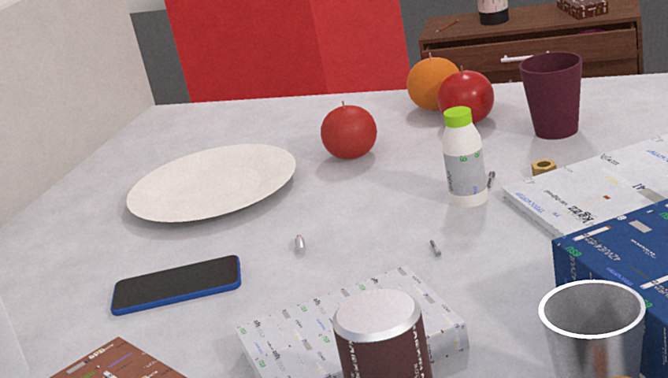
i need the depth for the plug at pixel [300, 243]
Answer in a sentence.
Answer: Relative to the camera, the plug at pixel [300, 243] sits at a depth of 1045mm.
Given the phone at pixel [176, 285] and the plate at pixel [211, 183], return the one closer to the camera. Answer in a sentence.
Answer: Out of the phone at pixel [176, 285] and the plate at pixel [211, 183], closest to the camera is the phone.
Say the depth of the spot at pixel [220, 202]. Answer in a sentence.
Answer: Looking through the camera, the spot at pixel [220, 202] is about 1200mm away.
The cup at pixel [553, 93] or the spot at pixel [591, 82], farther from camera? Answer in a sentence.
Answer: Of the pair the cup at pixel [553, 93] and the spot at pixel [591, 82], the one farther out is the spot at pixel [591, 82].
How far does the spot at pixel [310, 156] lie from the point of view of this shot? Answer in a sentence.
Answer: The camera depth at the spot at pixel [310, 156] is 1292mm.
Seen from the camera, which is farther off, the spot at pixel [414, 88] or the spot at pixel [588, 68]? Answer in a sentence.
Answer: Of the pair the spot at pixel [414, 88] and the spot at pixel [588, 68], the one farther out is the spot at pixel [588, 68].
